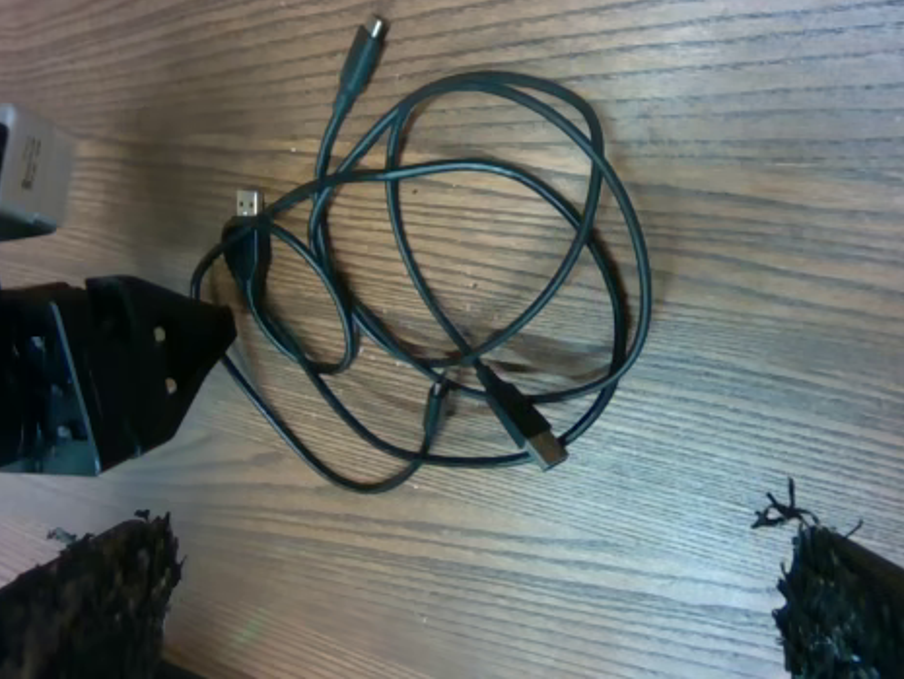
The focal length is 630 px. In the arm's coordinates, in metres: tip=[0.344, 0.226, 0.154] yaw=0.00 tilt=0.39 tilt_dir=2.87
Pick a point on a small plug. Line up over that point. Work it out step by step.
Small plug: at (523, 423)
Where the gripper would land: (638, 302)
Error right in the picture: about -0.038 m
Error up in the picture: about -0.049 m
Picture right, in the arm's axes = (cos(yaw), sin(yaw)) = (cos(0.00), sin(0.00)) = (1.000, 0.000)
Picture up, in the arm's axes = (-sin(yaw), cos(yaw)) = (0.000, 1.000)
Move = error right * picture right + error up * picture up = -0.038 * (1.000, 0.000) + (-0.049) * (0.000, 1.000) = (-0.038, -0.049) m
Goal = tip + move = (0.344, 0.226) + (-0.038, -0.049) = (0.306, 0.177) m
Length of the move = sqrt((-0.038)^2 + (-0.049)^2) = 0.062 m
Lined up before the move (within 0.02 m)? 0.062 >= 0.02, so no
